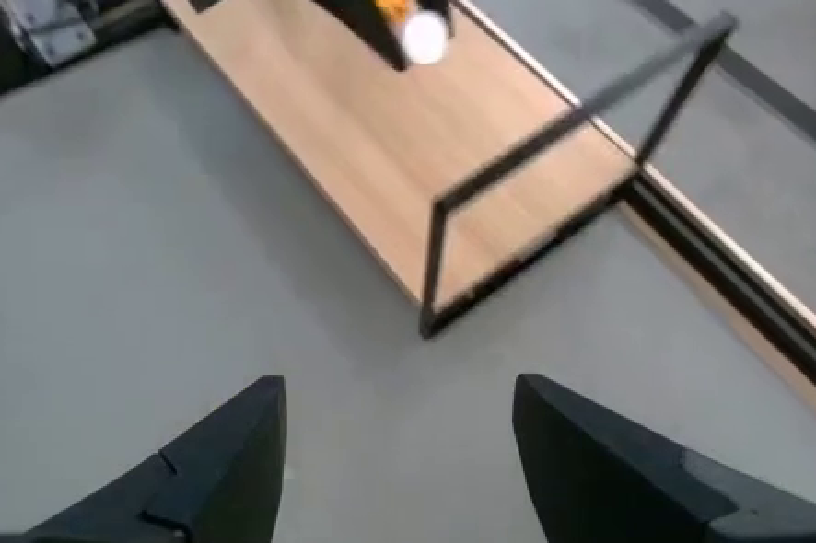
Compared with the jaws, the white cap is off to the right.
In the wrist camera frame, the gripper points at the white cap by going up.
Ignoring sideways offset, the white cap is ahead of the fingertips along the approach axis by twenty-four centimetres.
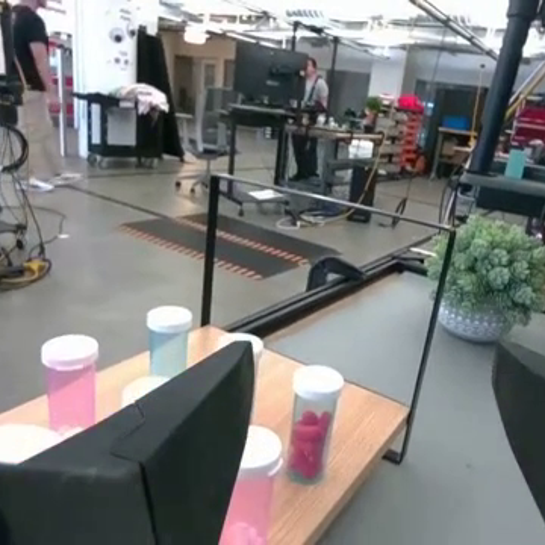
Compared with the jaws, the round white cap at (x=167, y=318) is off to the left.
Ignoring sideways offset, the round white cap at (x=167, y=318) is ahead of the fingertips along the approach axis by twenty-two centimetres.
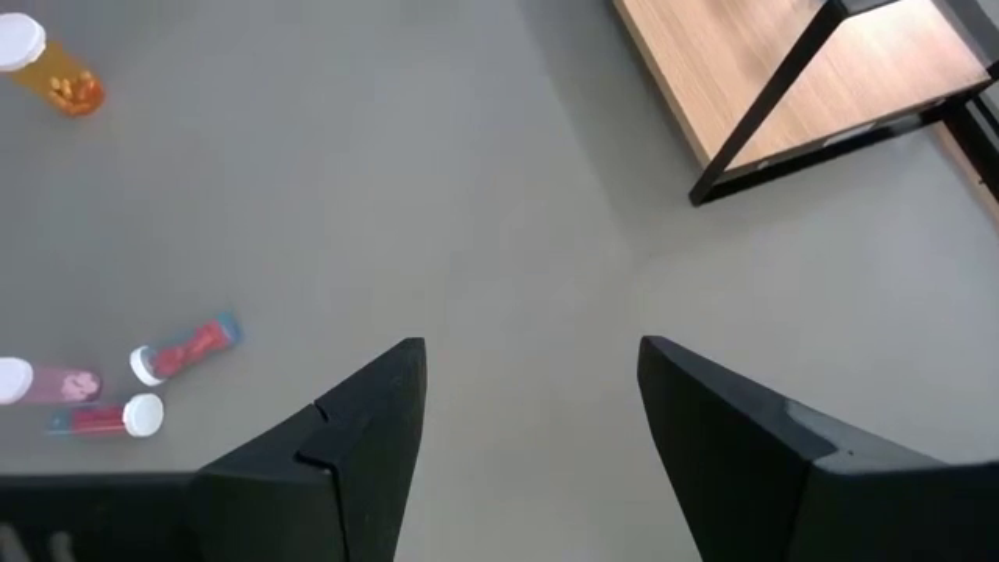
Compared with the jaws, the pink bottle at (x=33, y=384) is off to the left.
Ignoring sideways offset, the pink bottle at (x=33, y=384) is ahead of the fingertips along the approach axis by sixteen centimetres.
